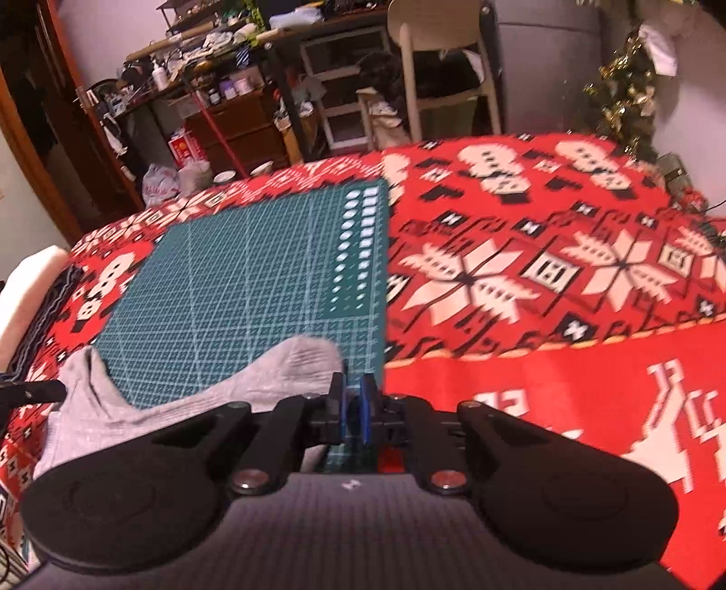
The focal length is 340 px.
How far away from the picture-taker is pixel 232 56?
4.113ft

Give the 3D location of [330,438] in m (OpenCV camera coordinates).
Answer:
(-0.006, 0.040, 0.091)

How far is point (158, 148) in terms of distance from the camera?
1.975 m

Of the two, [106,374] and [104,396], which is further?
[106,374]

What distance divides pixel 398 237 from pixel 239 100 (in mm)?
1601

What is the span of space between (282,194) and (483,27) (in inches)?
52.56

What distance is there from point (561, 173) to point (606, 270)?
0.496 feet

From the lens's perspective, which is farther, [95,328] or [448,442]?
[95,328]

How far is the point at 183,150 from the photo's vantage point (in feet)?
5.678

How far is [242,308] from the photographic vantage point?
10.12 inches

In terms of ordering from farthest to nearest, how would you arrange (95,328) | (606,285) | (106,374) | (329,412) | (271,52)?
(271,52)
(95,328)
(106,374)
(606,285)
(329,412)

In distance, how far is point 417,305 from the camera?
215mm

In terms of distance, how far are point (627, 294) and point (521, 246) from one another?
0.090m

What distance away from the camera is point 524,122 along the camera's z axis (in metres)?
1.186

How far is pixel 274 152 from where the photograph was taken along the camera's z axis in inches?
63.57

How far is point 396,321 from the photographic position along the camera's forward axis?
21.1 cm

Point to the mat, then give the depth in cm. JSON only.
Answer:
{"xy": [249, 272], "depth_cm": 28.7}

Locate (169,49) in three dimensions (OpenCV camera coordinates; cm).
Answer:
(-104.6, -145.1, 133.9)
